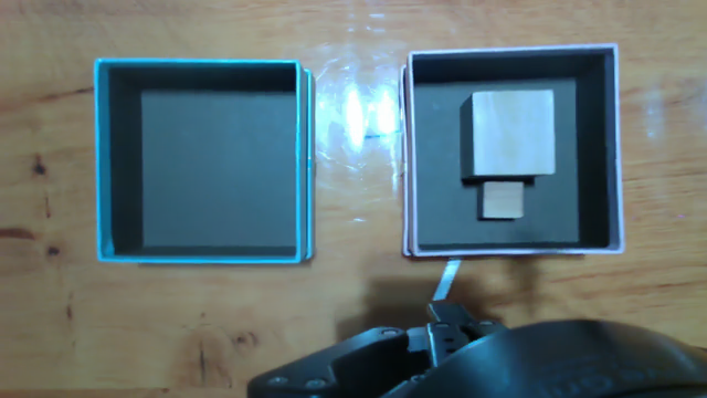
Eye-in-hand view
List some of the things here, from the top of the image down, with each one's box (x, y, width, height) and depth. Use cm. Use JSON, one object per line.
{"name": "teal square box", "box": [95, 59, 220, 205], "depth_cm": 42.9}
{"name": "small wooden cube", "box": [472, 90, 84, 87], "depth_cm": 36.3}
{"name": "small wooden cube", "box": [482, 181, 42, 38], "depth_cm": 39.3}

